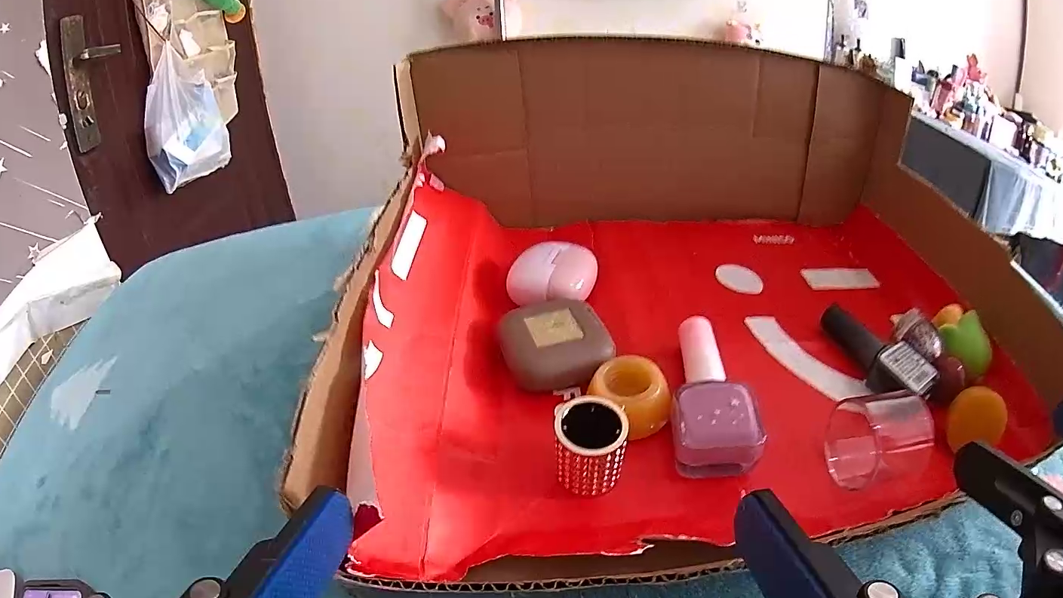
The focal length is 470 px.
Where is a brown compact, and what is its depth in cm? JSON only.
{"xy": [553, 343], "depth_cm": 20.6}
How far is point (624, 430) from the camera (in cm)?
15.6
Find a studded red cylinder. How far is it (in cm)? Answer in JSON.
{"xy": [589, 452], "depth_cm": 15.1}
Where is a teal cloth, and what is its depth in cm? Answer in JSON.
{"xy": [168, 407], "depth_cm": 21.3}
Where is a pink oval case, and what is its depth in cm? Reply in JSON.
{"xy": [551, 273], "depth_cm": 23.9}
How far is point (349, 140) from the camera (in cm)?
120.2
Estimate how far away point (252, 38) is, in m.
0.89
